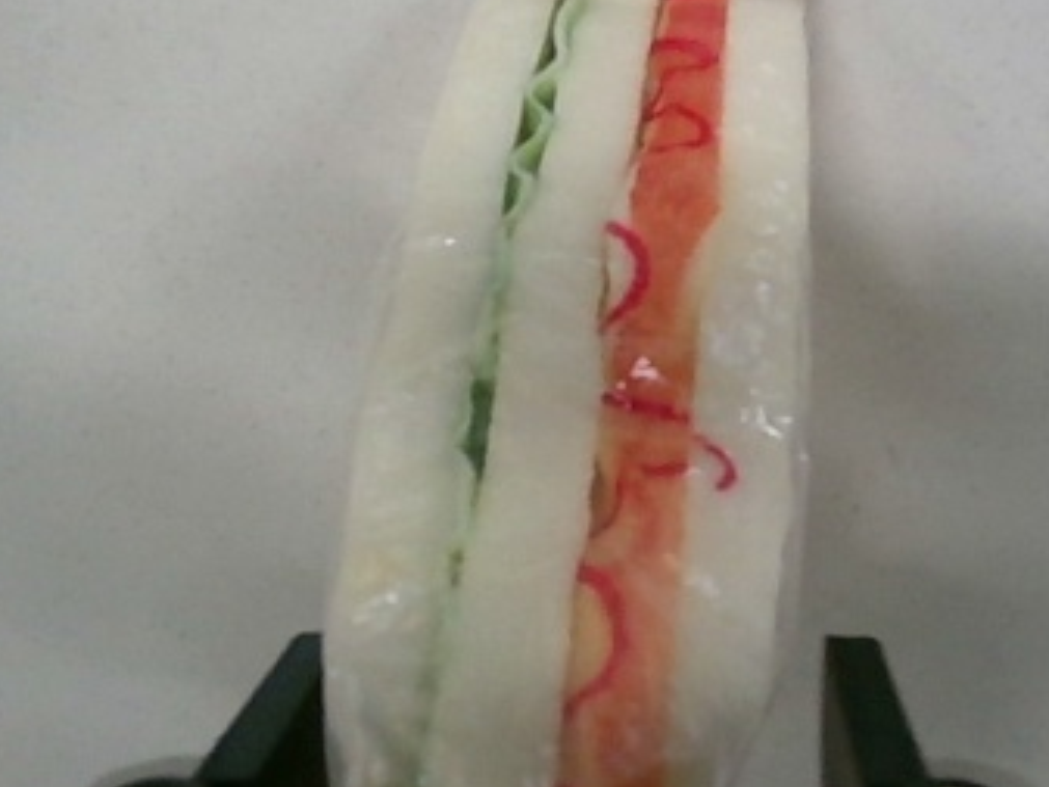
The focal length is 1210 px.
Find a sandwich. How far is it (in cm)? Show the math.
Position in the image: (580, 499)
Endpoints: (354, 460), (806, 508)
Apparent size = sqrt((806 - 354)^2 + (508 - 460)^2) = 455 px
Real size: about 4.8 cm
Distance from the camera = focal length * real size / apparent size = 1210 * 4.8 / 455 = 12.8 cm
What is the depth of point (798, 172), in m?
0.141
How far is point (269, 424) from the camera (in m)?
0.208
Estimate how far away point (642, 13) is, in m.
0.161
